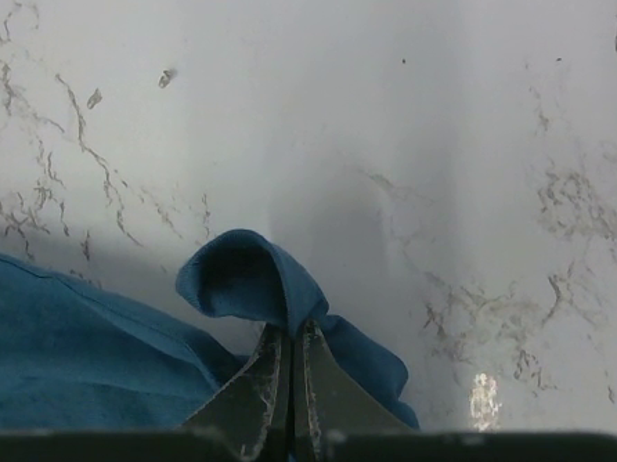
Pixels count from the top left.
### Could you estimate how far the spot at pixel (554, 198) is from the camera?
Roughly 159 millimetres.

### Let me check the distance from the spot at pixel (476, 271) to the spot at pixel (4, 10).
194 millimetres

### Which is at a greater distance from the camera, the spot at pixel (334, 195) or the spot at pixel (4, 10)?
It's the spot at pixel (4, 10).

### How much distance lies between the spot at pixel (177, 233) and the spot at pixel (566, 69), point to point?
Looks like 131 millimetres.

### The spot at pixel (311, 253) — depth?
Estimated at 173 millimetres.

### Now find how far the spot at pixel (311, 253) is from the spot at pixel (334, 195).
20 millimetres

